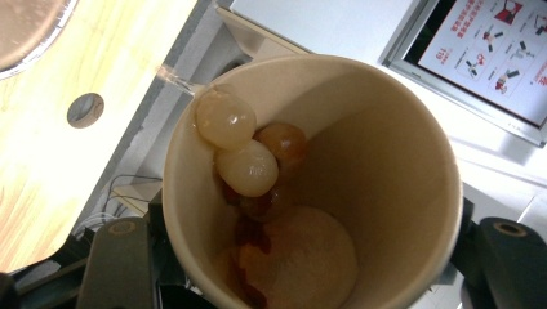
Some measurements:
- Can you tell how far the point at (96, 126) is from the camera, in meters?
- It's roughly 0.369 m from the lens.
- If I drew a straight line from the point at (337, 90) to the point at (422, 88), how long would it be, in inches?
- Estimated: 55.8 in.
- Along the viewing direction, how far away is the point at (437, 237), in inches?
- Roughly 2.6 in from the viewpoint.
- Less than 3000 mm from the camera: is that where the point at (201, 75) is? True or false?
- True
